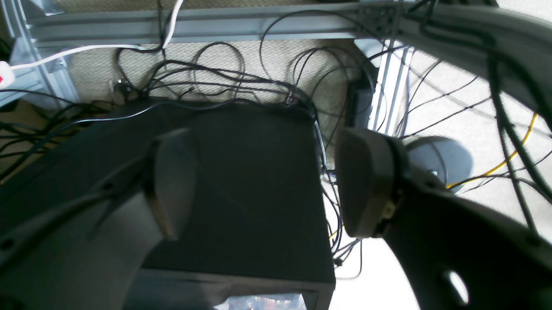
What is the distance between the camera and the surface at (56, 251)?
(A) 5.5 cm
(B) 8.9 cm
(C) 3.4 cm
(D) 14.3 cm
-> A
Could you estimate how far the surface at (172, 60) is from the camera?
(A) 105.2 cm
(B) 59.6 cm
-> B
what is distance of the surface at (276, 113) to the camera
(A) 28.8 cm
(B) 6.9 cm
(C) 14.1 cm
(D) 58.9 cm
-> D
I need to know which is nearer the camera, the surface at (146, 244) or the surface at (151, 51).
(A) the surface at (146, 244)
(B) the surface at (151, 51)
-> A
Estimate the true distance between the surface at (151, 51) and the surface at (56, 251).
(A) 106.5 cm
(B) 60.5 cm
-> B
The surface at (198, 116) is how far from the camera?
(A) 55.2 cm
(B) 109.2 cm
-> A
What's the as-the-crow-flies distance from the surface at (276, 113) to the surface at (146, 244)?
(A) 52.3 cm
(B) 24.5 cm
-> A
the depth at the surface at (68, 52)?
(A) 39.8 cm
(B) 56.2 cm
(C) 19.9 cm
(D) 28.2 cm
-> B
